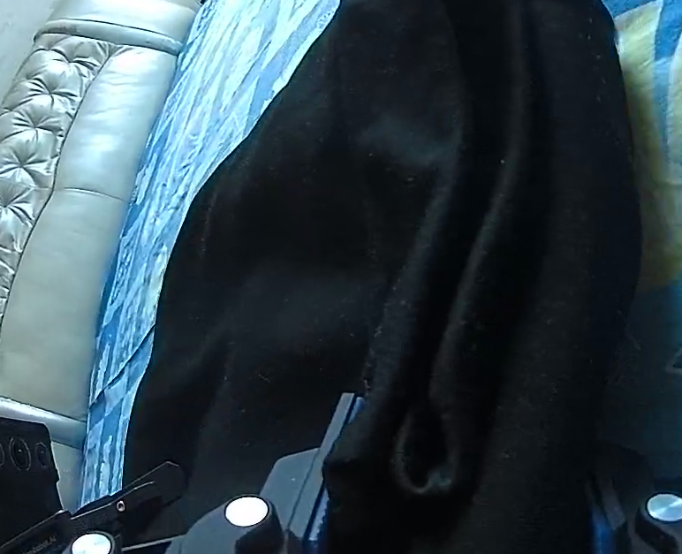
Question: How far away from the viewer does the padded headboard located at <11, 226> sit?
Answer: around 125.0 cm

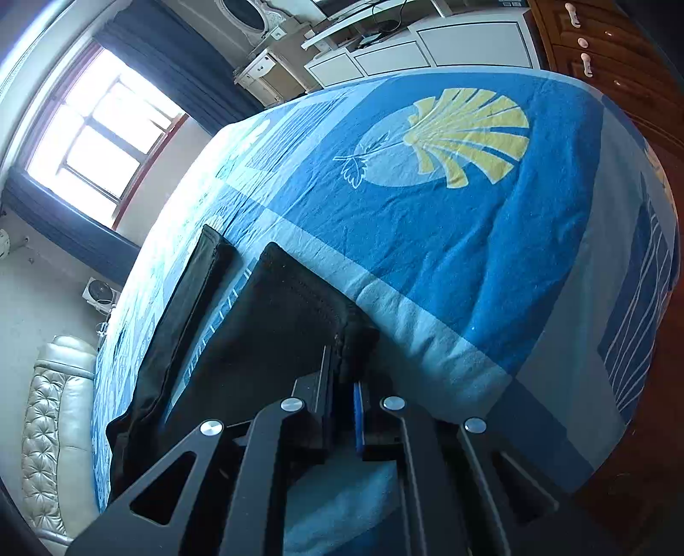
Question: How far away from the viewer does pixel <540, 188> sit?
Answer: around 9.3 cm

